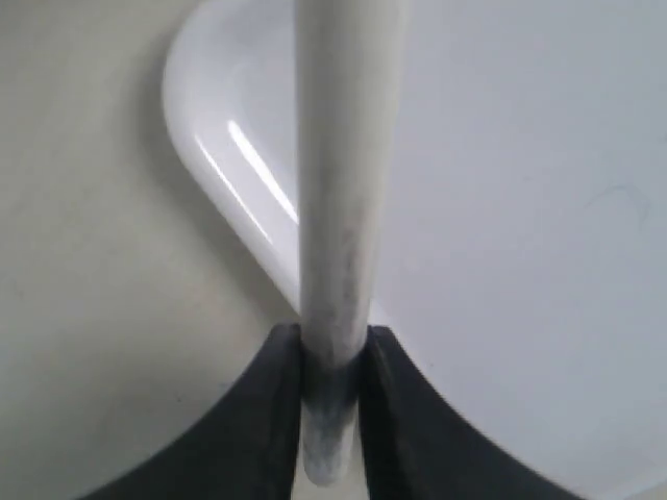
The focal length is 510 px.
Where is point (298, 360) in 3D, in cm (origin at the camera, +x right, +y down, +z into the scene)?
(-0.6, 2.6, 10.0)

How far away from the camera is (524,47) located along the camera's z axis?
13.5 centimetres

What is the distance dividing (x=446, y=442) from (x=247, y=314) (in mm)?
99

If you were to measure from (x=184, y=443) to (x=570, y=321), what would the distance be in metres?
0.128

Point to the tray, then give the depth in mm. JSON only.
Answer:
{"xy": [500, 209], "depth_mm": 149}

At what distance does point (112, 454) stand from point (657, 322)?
0.601 feet

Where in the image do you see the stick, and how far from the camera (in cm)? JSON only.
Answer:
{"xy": [344, 209], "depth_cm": 7.6}

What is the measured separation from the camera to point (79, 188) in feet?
0.497

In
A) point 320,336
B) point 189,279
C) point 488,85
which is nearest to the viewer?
point 320,336

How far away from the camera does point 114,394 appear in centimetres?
17.2

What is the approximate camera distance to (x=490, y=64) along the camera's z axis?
0.449ft

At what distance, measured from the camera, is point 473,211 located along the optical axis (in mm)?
149

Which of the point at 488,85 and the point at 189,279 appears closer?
the point at 488,85

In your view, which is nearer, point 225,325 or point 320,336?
point 320,336

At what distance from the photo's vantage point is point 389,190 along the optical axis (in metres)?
0.147

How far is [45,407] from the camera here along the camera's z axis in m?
0.175

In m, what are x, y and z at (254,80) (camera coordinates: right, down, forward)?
(-0.021, -0.039, 0.138)

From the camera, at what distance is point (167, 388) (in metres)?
0.170

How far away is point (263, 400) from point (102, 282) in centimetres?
9.8
